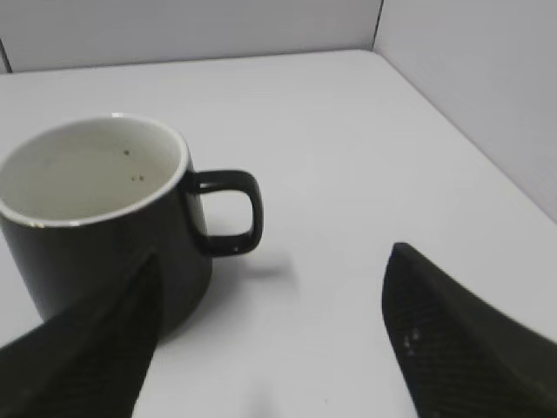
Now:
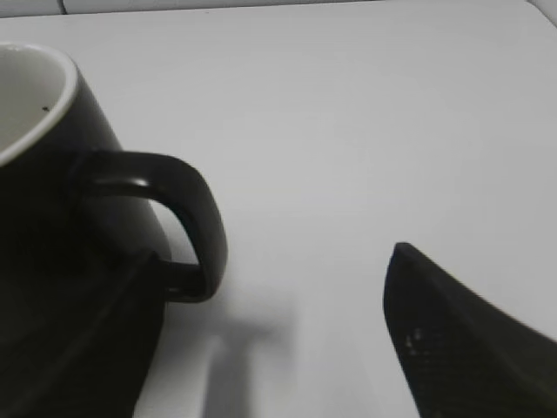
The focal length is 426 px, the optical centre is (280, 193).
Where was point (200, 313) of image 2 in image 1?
[233, 267]
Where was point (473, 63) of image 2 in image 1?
[352, 96]
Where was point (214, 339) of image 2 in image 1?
[247, 278]
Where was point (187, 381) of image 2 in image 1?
[240, 302]
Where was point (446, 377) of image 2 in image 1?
on the gripper
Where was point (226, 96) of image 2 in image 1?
[190, 130]
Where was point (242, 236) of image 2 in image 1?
[241, 220]
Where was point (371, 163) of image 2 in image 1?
[307, 166]
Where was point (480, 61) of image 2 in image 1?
[355, 95]
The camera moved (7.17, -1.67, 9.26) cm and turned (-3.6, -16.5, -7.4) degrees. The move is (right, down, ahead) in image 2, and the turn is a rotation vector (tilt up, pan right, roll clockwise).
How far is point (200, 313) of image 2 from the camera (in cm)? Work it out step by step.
In image 1: (233, 267)
Lens distortion: small
Corrected for the turn = (233, 267) rotated by (3.6, 16.5, 7.4) degrees = (349, 241)
Disparity in x = 349 - 200 = 149 px
Pixels from centre = 349 - 280 = 69 px
Depth = (focal length * move right - pixels from centre * move ahead) / disparity = (426 * 7.17 - 69 * 9.26) / 149 = (3054.42 - 638.94) / 149 = 2415.48 / 149 = 16.2 cm
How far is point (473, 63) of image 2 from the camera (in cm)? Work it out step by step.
In image 1: (352, 96)
Lens distortion: small
Corrected for the turn = (352, 96) rotated by (3.6, 16.5, 7.4) degrees = (507, 76)
Disparity in x = 507 - 473 = 34 px
Pixels from centre = 507 - 280 = 227 px
Depth = (focal length * move right - pixels from centre * move ahead) / disparity = (426 * 7.17 - 227 * 9.26) / 34 = (3054.42 - 2102.02) / 34 = 952.4 / 34 = 28.0 cm
